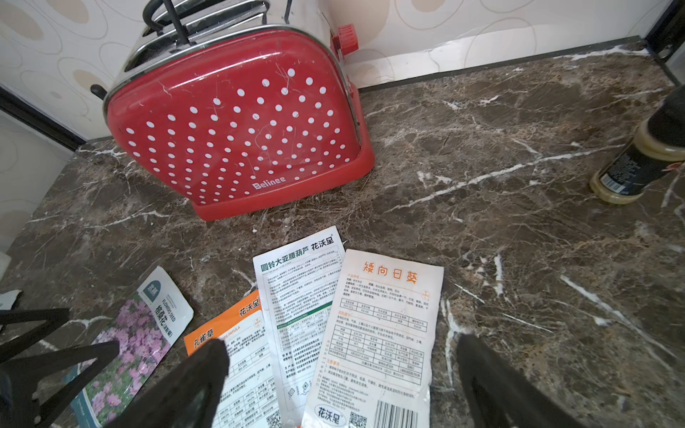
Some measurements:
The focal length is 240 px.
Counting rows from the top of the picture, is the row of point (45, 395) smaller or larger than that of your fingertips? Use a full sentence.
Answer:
The row number is larger for point (45, 395).
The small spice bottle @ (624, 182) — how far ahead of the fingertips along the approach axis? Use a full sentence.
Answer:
Measured along the approach axis, the fingertips are short of the small spice bottle @ (624, 182) by 152 millimetres.
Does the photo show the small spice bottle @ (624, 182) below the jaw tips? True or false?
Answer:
False.
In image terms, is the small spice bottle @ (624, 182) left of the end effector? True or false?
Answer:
False
